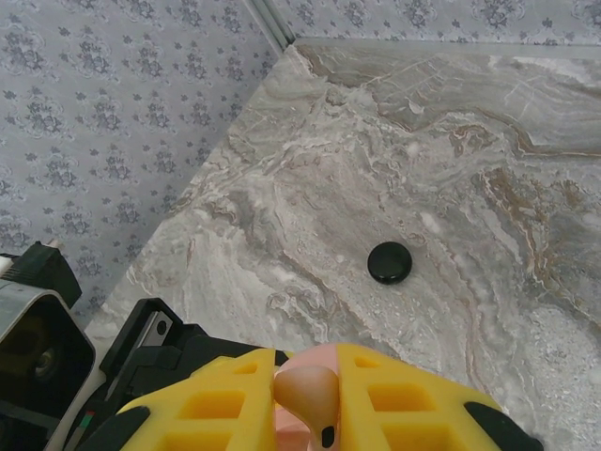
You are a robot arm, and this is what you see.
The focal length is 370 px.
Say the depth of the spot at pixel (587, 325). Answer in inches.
I'd say 12.1 inches.
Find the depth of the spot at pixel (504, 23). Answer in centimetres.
Estimated at 45.6 centimetres.
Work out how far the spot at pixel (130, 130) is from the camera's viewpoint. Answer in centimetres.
About 61.5 centimetres.
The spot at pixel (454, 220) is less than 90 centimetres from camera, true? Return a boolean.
true
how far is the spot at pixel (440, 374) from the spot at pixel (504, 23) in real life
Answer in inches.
~16.9 inches
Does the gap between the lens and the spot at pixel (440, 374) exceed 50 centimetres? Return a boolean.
false
